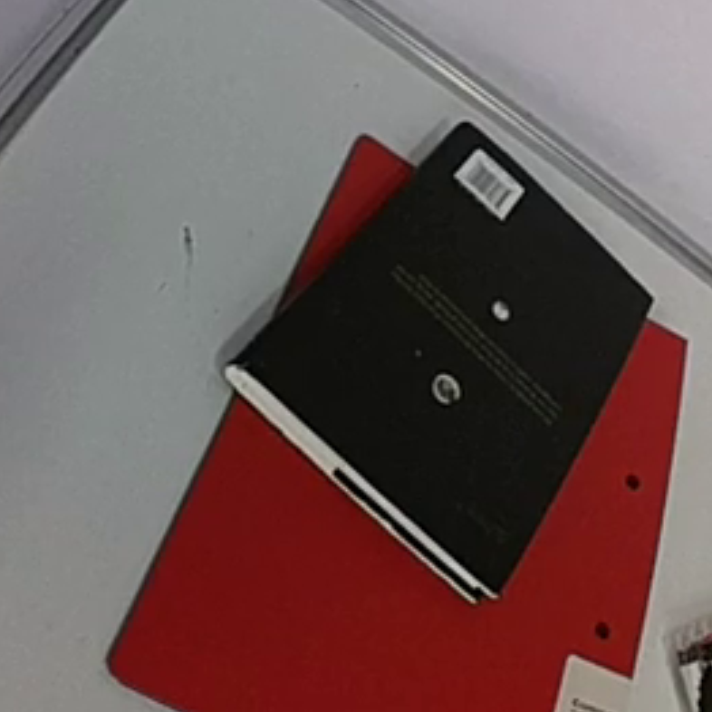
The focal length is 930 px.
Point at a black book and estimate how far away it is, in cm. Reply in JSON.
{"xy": [444, 365], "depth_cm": 42.4}
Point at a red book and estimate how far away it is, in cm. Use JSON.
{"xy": [286, 623], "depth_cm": 34.9}
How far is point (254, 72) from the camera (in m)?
0.491
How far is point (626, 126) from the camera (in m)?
0.595
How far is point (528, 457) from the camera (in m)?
0.419
